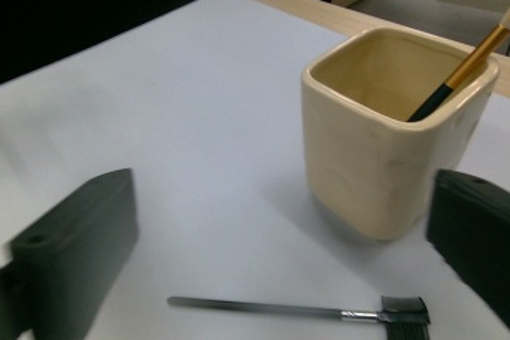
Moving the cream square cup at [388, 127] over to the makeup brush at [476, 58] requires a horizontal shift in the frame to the right.
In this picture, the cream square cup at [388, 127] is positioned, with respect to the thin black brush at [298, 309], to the right.
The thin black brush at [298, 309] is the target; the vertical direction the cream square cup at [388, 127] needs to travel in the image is down.
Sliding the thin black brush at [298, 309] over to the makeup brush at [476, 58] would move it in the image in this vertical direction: up.
